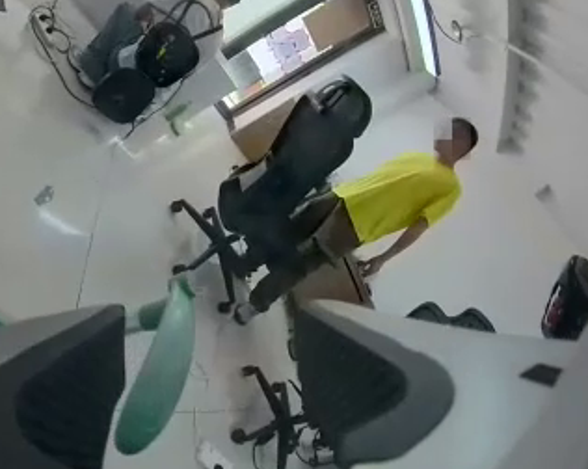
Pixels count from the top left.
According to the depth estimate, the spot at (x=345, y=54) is 5.82 metres from the camera.
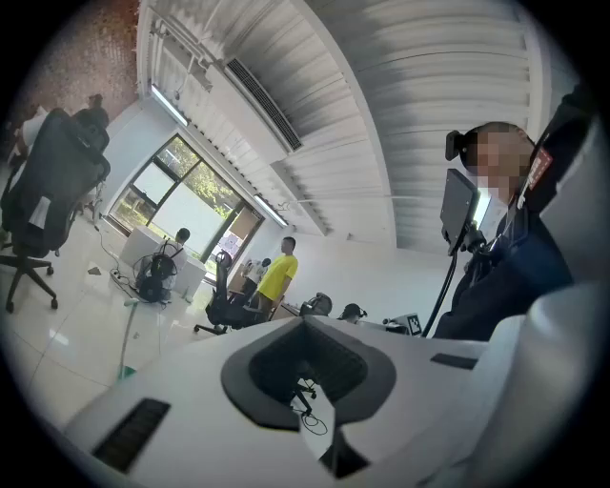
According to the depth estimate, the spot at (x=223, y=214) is 6.27 metres from the camera.
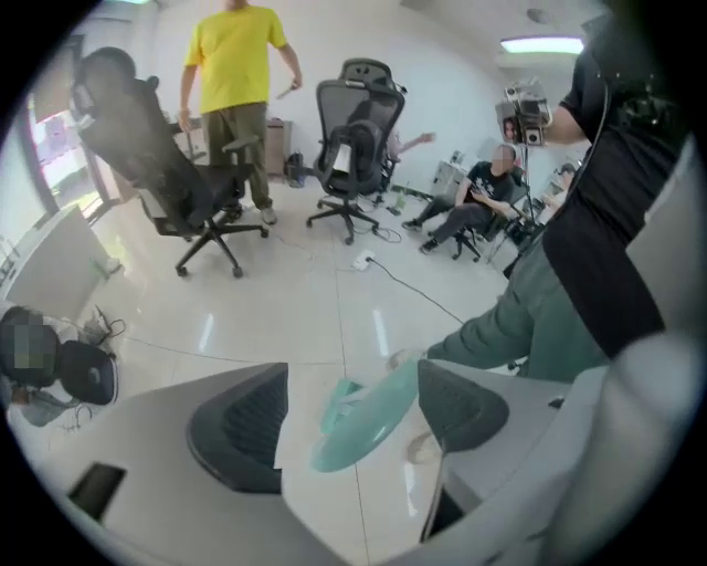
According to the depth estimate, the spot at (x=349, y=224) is 2.24 metres from the camera.
